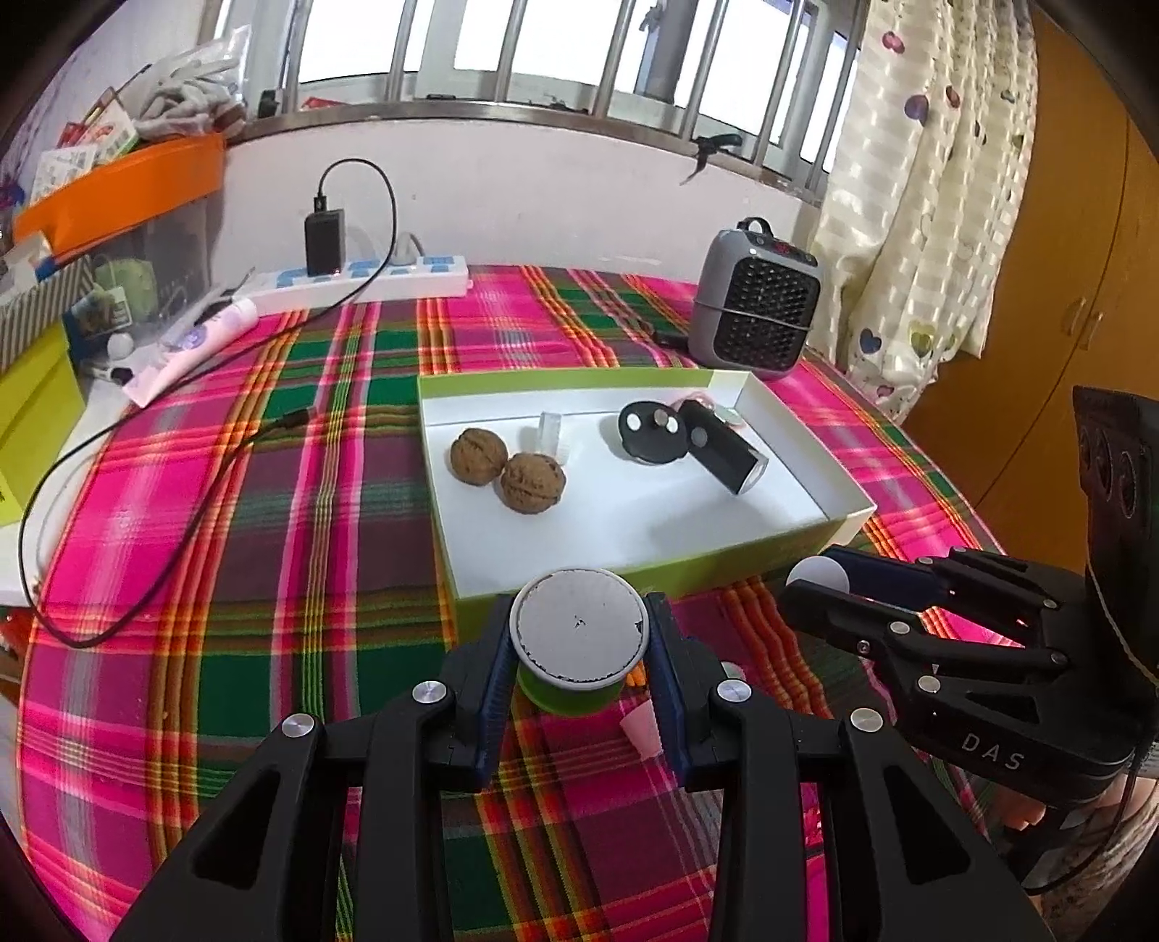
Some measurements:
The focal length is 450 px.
Question: Which of the two, the green-and-white box at pixel <670, 527> or the white lid, is wider in reality? Return JSON.
Answer: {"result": "green-and-white box"}

Question: Using the green-and-white box at pixel <670, 527> as the baseline, is the white lid farther from the camera or closer to it? Return JSON.
Answer: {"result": "closer"}

